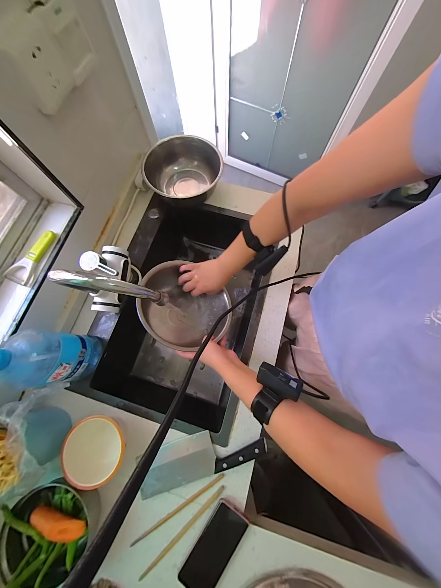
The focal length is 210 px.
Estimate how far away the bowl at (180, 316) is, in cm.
52.8
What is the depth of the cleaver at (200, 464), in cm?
47.6
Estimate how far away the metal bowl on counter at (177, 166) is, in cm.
66.0
